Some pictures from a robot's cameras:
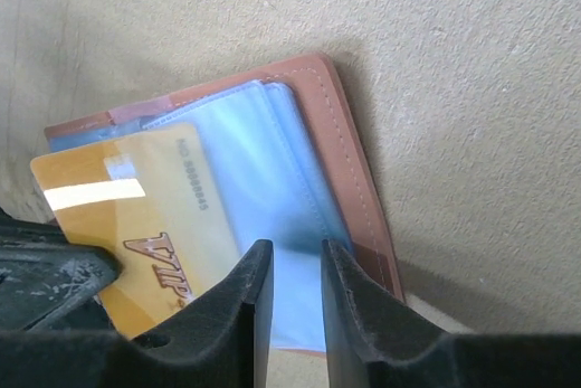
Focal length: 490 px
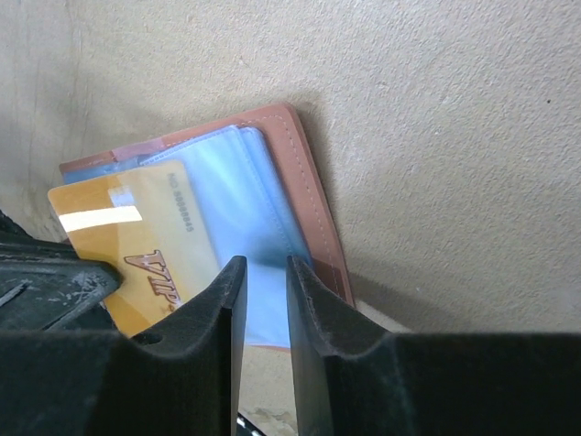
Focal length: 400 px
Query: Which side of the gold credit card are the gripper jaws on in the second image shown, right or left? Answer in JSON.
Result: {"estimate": "right"}
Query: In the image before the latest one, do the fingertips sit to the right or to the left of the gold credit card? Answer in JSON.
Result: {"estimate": "right"}
